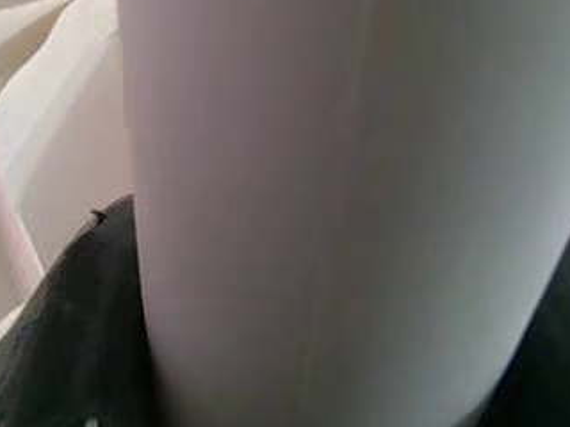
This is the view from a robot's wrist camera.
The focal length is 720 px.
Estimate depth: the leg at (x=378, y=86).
It's roughly 5.2 cm from the lens.
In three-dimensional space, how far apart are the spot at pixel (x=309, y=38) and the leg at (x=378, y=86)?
I'd say 0.6 cm.
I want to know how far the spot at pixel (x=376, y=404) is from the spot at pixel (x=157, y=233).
Around 2.3 cm, point to point.
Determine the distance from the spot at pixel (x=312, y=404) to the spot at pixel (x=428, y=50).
I'd say 3.0 cm.
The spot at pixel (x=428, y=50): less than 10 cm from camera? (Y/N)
Y.
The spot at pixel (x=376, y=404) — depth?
6.0 cm.
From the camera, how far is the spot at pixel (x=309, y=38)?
Looks like 5.1 cm.
